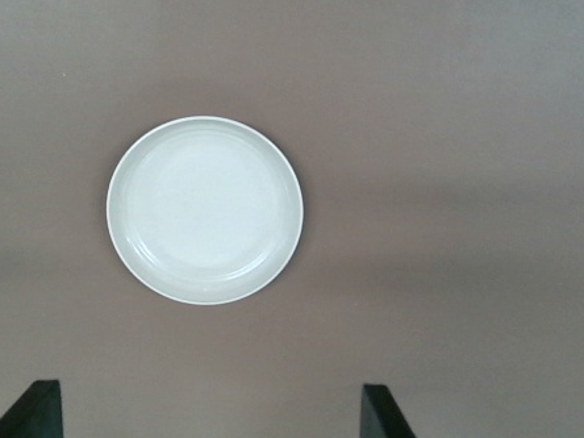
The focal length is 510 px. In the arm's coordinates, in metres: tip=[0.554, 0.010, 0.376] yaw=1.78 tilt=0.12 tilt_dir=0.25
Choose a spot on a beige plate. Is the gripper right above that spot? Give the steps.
Beige plate: pixel (204, 211)
Where the gripper would land: (233, 181)
Gap right in the picture ~ -0.031 m
Gap up in the picture ~ -0.031 m
Picture right, in the arm's axes = (cos(yaw), sin(yaw)) = (cos(1.78), sin(1.78)) = (-0.208, 0.978)
Picture up, in the arm's axes = (-sin(yaw), cos(yaw)) = (-0.978, -0.208)
Move = gap right * picture right + gap up * picture up = -0.031 * (-0.208, 0.978) + (-0.031) * (-0.978, -0.208) = (0.037, -0.024) m
Goal = tip + move = (0.554, 0.010) + (0.037, -0.024) = (0.591, -0.014) m
Length of the move = sqrt(0.037**2 + (-0.024)**2) = 0.044 m
Lined up (within 0.02 m)? 0.044 >= 0.02, so no
